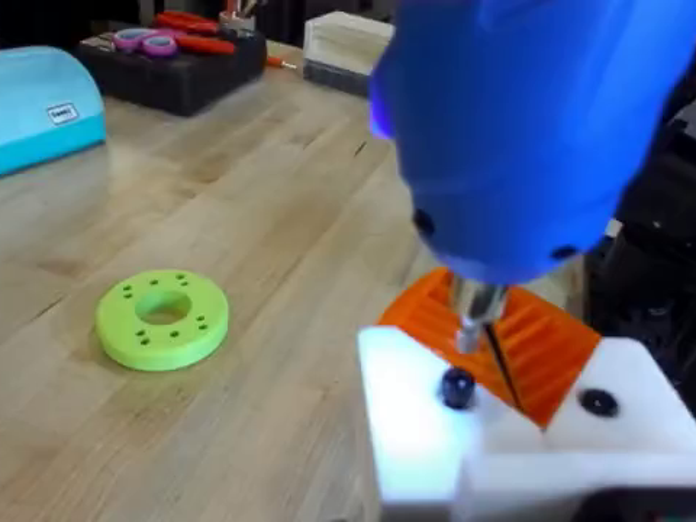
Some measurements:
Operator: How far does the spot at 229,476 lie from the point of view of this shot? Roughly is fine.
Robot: 0.30 metres.
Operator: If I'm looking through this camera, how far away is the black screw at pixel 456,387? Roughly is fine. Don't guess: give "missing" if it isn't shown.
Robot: 0.09 metres.
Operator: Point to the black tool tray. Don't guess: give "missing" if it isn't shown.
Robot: 176,58
